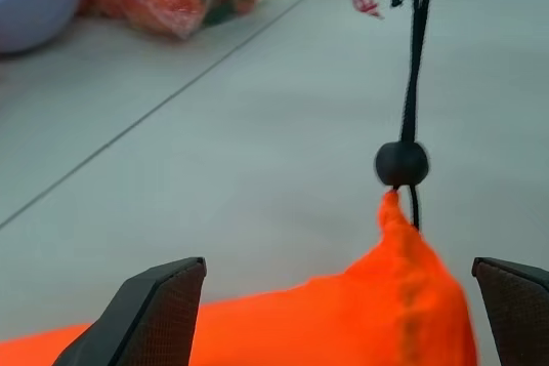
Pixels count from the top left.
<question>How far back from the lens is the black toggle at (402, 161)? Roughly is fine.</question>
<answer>12 centimetres.</answer>
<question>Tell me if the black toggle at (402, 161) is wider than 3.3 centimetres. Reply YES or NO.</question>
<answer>NO</answer>
